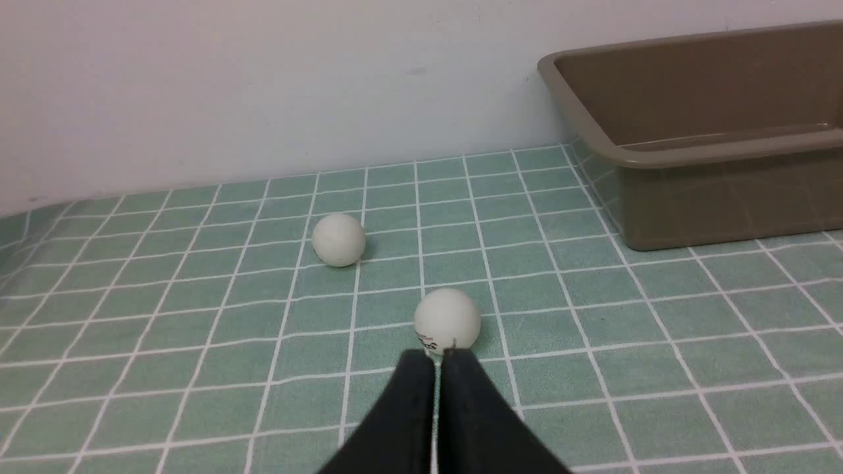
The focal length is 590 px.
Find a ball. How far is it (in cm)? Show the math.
Position in the image: (446, 318)
Endpoints: (415, 327), (478, 312)
Size in pixels = sqrt((478 - 415)^2 + (327 - 312)^2) = 65 px
Real size: about 3.9 cm
Distance = focal length * real size / size in pixels = 590 * 3.9 / 65 = 35.4 cm
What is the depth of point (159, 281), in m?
0.446
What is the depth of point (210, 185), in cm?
57.1
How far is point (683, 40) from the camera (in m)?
0.520
